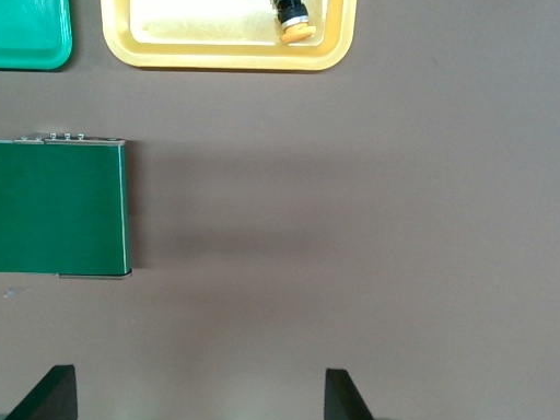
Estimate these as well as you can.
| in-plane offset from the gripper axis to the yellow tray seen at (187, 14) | left: 0.04 m / up: 0.25 m |
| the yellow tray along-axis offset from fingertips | 0.33 m |
